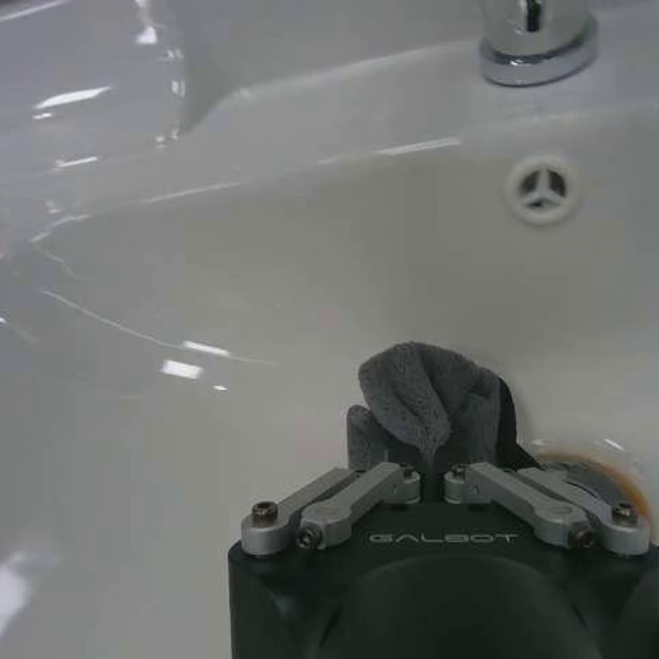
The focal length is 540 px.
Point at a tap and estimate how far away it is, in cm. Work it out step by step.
Position in the image: (537, 41)
Opposite edges: (481, 43), (596, 43)
Size in pixels = 596 - 481 = 115 px
True size ≈ 4.8 cm
Distance from the camera = focal length · true size / size in pixels = 540 · 4.8 / 115 = 22.5 cm
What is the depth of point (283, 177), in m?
0.23
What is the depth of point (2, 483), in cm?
27.2
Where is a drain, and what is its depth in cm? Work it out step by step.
Position in the image: (540, 192)
Opposite edges: (504, 190), (577, 190)
Size in pixels = 577 - 504 = 73 px
True size ≈ 2.8 cm
Distance from the camera = focal length · true size / size in pixels = 540 · 2.8 / 73 = 20.7 cm
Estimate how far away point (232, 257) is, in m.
0.26
